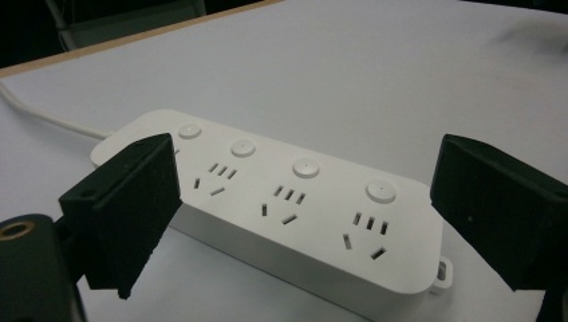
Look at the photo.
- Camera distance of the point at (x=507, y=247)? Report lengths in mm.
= 70
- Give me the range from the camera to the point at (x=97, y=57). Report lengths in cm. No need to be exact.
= 39
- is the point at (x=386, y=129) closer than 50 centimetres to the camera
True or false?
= True
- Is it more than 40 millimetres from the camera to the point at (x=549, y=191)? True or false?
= True
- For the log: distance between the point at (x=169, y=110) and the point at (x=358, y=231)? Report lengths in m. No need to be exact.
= 0.16
